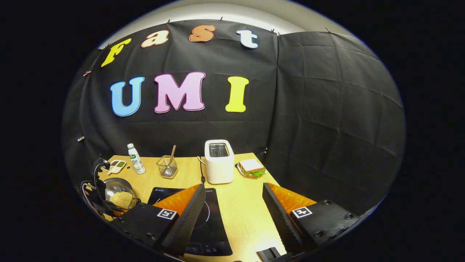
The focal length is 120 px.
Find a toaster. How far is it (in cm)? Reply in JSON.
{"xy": [218, 150], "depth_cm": 54.0}
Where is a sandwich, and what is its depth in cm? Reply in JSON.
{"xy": [251, 167], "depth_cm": 55.5}
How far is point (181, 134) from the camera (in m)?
0.82
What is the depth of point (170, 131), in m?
0.79
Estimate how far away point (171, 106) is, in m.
0.74
